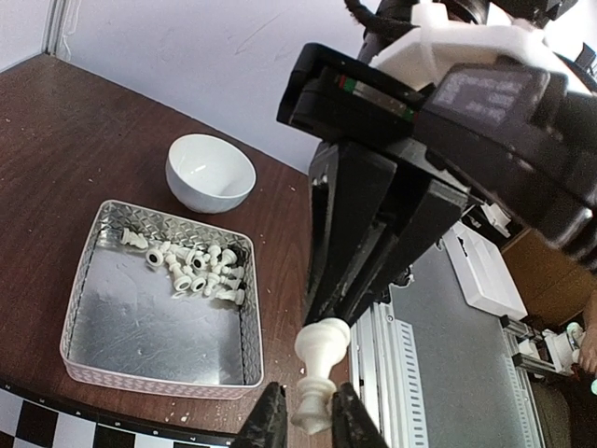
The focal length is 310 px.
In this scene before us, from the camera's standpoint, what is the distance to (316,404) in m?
0.084

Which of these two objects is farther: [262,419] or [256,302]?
[256,302]

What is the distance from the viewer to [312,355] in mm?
104

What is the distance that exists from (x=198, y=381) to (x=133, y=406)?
6.6 centimetres

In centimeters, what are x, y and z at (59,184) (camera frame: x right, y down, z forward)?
(-29.8, -5.9, 29.4)

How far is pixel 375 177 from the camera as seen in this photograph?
0.333ft

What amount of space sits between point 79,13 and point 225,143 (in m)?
0.480

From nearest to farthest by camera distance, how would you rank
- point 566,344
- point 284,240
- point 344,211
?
point 344,211, point 284,240, point 566,344

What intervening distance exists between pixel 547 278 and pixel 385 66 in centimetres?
250.7

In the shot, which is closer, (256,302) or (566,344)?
(256,302)

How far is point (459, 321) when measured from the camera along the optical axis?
57.1cm

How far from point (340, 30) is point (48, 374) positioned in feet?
2.039

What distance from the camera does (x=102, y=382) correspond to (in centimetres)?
19.8

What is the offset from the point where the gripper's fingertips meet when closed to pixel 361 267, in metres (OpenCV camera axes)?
(0.020, -0.040, 0.027)

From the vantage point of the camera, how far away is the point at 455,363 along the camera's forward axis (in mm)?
478

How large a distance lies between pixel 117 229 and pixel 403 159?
1.036 ft

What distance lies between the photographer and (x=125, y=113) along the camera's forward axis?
43.5 cm

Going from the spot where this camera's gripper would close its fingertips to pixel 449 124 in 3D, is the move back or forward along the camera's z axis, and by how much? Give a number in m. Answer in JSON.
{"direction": "back", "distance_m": 0.042}

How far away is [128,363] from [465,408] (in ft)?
1.596

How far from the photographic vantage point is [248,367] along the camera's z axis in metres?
0.283

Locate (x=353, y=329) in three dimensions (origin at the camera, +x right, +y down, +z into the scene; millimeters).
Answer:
(63, 132, 412)

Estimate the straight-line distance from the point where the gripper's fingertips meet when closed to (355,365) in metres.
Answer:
0.311

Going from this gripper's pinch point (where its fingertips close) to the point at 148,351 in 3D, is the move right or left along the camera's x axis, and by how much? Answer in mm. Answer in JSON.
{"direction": "left", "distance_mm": 147}

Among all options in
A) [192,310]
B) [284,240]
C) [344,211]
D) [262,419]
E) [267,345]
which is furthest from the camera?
[284,240]

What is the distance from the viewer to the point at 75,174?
317 mm

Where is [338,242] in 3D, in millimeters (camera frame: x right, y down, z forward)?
(11, 3, 111)

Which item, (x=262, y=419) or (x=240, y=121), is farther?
(x=240, y=121)
